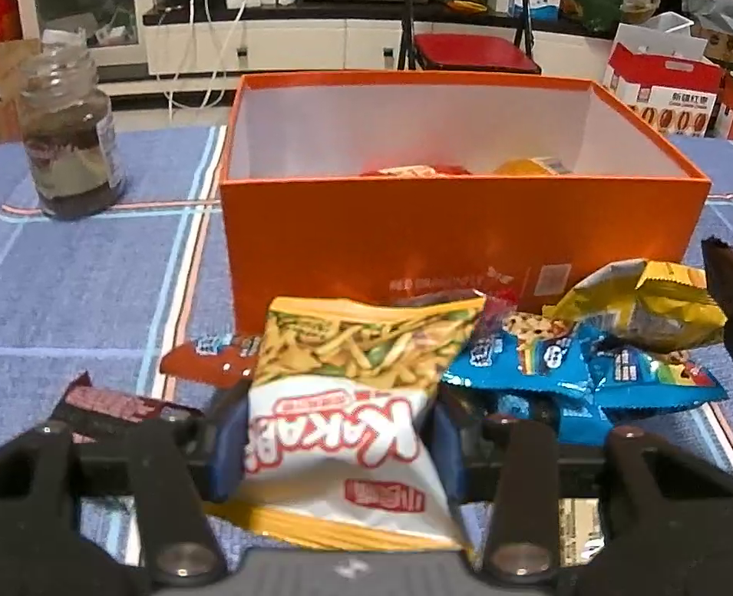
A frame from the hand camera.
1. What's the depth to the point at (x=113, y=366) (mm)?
Depth: 311 millimeters.
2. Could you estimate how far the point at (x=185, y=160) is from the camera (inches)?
The depth is 19.7 inches.
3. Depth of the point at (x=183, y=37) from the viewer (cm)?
Its depth is about 141.7 centimeters.
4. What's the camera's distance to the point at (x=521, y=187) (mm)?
Its depth is about 281 millimeters.
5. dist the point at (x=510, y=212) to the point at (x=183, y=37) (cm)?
Best guess: 143.8 centimeters.
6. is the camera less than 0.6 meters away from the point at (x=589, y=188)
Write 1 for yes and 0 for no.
1
